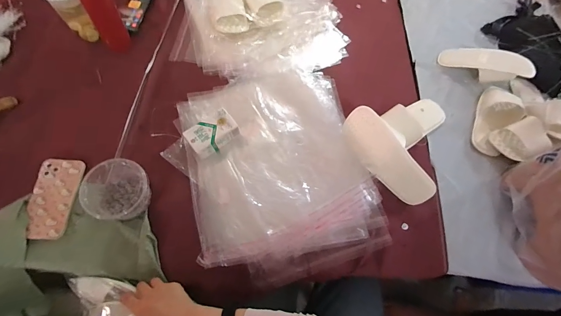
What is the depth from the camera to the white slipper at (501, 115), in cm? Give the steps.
Opposite edges: (512, 93), (475, 148)
Actual size across the line of sight ≈ 17.2 cm
Apparent size = √((512 - 475)² + (148 - 93)²) = 66 px
Focal length ≈ 280 px
Depth = focal length × actual size / apparent size = 280 × 17.2 / 66 = 73.0 cm
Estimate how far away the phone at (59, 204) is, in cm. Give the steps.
Opposite edges: (65, 159), (39, 240)
Actual size across the line of sight ≈ 17.4 cm
Apparent size = √((65 - 39)² + (240 - 159)²) = 85 px
Depth = focal length × actual size / apparent size = 280 × 17.4 / 85 = 57.3 cm
